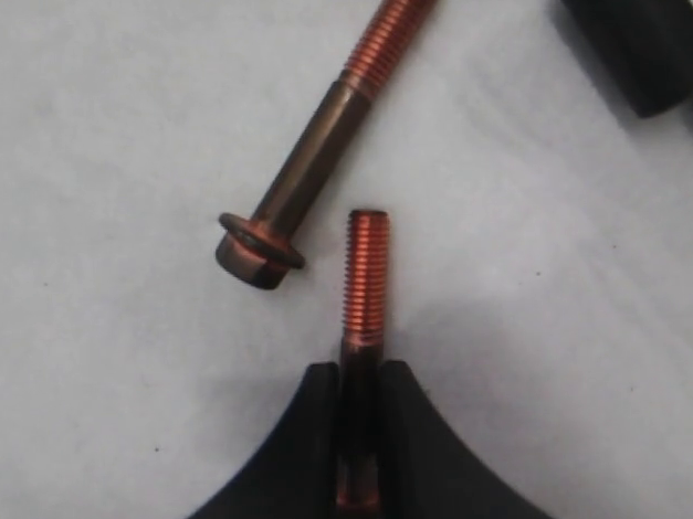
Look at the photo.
1. Camera distance of the spot at (565, 46)?
10.5 centimetres
2. How far away from the viewer does the copper bolt located at (367, 274) sit?
10.6 centimetres
3. the depth at the spot at (209, 218)?
11.6 centimetres
4. Has the spot at (553, 502) got more than 20 centimetres of space between it and the camera? (Y/N)
N
5. How far off is the spot at (191, 267) from whoever took this picture?
11.8 centimetres
